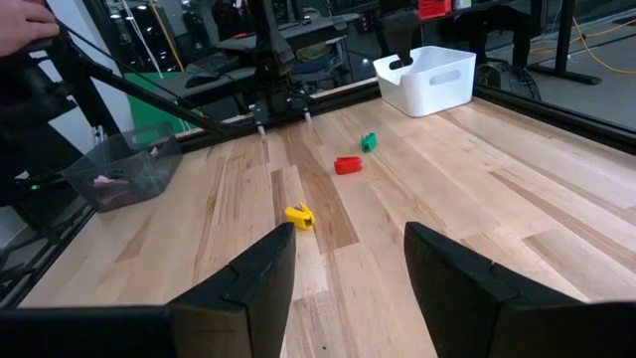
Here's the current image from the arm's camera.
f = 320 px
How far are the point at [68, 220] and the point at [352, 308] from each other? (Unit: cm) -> ~331 cm
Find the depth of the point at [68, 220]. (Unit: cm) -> ~272 cm
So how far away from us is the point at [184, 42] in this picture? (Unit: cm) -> ~358 cm
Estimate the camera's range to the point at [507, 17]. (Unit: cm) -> ~271 cm
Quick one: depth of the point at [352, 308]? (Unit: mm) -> ~268 mm
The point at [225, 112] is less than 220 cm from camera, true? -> Yes
